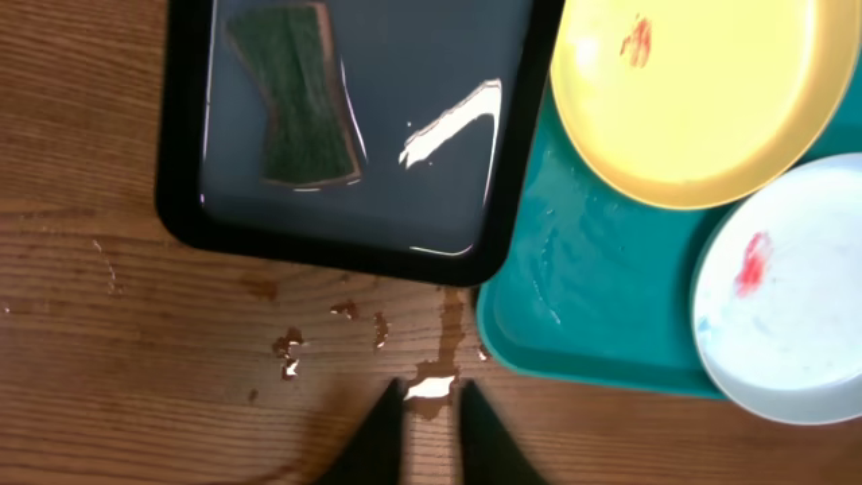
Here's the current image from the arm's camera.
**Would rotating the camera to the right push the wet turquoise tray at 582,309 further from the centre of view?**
no

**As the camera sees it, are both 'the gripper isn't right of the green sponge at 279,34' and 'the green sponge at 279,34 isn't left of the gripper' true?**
no

